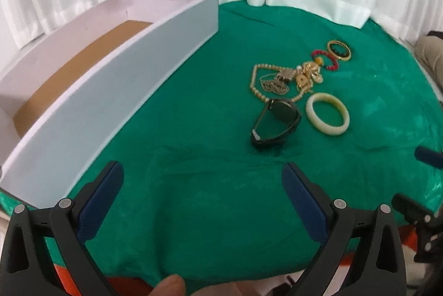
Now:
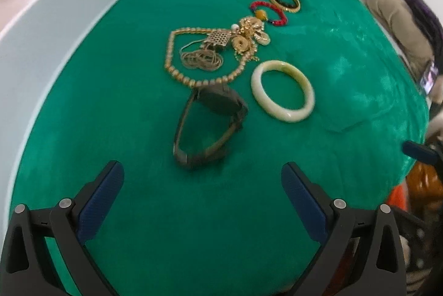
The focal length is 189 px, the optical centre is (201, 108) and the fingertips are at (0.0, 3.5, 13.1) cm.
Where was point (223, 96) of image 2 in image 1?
[287, 105]
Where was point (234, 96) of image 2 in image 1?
[294, 107]
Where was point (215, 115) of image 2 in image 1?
[280, 121]
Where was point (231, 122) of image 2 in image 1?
[289, 125]
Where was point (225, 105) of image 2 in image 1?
[287, 114]
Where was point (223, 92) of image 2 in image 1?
[287, 103]
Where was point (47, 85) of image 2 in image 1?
[153, 88]
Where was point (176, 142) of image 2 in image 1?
[255, 128]
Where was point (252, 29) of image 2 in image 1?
[311, 71]
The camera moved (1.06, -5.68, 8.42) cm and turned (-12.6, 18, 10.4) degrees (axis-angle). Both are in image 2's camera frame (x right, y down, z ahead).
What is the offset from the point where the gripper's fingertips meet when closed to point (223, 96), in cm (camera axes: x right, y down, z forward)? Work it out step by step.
Match in image 1: (287, 105)
Lens distortion: small
Without the rotation = (287, 105) rotated by (12.6, -18, -10.4) degrees = (219, 55)
Shift in y = 55 - 96 = -41 px
Pixels from centre = 55 - 108 = -53 px
Depth = (focal length × move down - pixels from centre × move ahead) / shift = (189 × (-5.68) - (-53) × 8.42) / (-41) = (-1073.52 - (-446.26)) / (-41) = -627.26 / (-41) = 15.3 cm
Right of the camera = (x - centre x) × depth / focal length = (223 - 201) × 15.3 / 189 = 1.8 cm
Down from the camera = (y - centre y) × depth / focal length = (96 - 108) × 15.3 / 189 = -1.0 cm
From the fingertips = (right, down, depth) - fingertips = (1.8, -1.0, 15.3) - (0.0, 3.5, 13.1) = (1.8, -4.5, 2.2) cm
Is that point where the fingertips would close? no
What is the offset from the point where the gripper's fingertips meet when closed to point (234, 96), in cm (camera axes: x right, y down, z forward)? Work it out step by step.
Match in image 1: (294, 107)
Lens distortion: small
Without the rotation = (294, 107) rotated by (12.6, -18, -10.4) degrees = (225, 56)
Shift in y = 56 - 96 = -40 px
Pixels from centre = 56 - 108 = -52 px
Depth = (focal length × move down - pixels from centre × move ahead) / shift = (189 × (-5.68) - (-52) × 8.42) / (-40) = (-1073.52 - (-437.84)) / (-40) = -635.68 / (-40) = 15.9 cm
Right of the camera = (x - centre x) × depth / focal length = (234 - 201) × 15.9 / 189 = 2.8 cm
Down from the camera = (y - centre y) × depth / focal length = (96 - 108) × 15.9 / 189 = -1.0 cm
From the fingertips = (right, down, depth) - fingertips = (2.8, -1.0, 15.9) - (0.0, 3.5, 13.1) = (2.8, -4.5, 2.8) cm
Is that point where the fingertips would close? no
